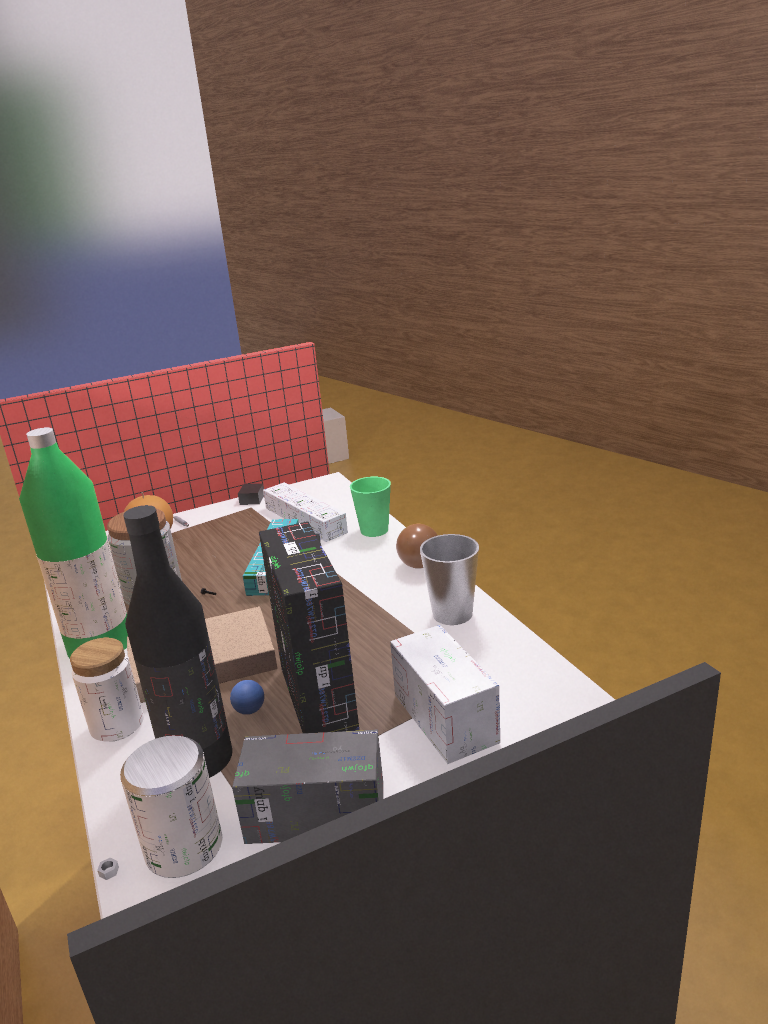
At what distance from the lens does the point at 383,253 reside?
4502 mm

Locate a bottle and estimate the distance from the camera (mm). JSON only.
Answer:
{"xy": [71, 546], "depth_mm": 972}

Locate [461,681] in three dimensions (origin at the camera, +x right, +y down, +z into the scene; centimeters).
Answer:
(8.1, 17.8, 82.2)

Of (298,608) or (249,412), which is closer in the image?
(298,608)

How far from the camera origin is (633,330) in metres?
3.45

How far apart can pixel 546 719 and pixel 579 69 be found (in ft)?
10.46

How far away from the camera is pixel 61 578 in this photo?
3.238ft

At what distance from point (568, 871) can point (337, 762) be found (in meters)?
0.25

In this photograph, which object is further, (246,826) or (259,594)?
(259,594)

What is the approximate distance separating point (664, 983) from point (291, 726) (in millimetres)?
539

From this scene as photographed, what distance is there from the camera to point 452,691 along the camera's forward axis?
0.81 metres

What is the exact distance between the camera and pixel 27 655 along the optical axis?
2.59 m

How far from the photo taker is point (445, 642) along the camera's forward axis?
887 millimetres

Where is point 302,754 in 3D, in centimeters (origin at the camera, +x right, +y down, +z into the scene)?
(-7.8, 23.2, 74.9)

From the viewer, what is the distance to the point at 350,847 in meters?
0.61

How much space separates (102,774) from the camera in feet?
2.80

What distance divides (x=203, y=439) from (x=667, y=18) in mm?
2593

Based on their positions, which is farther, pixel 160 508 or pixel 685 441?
pixel 685 441

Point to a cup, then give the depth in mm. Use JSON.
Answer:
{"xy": [372, 505], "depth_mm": 1277}
